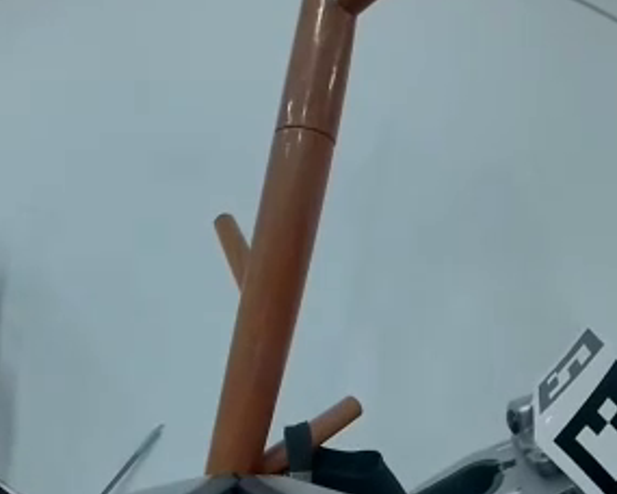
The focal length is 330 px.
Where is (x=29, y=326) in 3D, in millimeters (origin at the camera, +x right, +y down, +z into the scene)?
(-869, 214, 770)

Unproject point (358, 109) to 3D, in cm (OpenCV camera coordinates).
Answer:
(12.1, -32.3, 77.9)

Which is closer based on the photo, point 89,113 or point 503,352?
point 503,352

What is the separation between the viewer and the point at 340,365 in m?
0.714

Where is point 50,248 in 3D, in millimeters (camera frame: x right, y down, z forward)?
(-752, -29, 790)

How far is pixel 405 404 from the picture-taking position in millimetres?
695

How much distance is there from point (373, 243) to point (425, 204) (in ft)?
0.479

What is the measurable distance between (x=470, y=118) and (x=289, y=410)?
81.1cm

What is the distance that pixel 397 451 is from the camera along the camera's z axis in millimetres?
682

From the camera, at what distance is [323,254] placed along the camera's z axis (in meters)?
0.744

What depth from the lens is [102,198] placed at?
79.5cm

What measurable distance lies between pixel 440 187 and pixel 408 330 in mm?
325

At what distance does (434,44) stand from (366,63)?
0.600 feet

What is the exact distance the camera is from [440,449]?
677 mm

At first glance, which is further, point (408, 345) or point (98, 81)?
point (98, 81)

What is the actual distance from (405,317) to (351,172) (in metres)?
0.343

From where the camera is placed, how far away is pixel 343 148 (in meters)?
0.770

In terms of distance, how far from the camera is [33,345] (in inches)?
30.03

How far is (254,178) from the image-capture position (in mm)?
775

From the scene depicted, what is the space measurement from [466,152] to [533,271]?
306mm
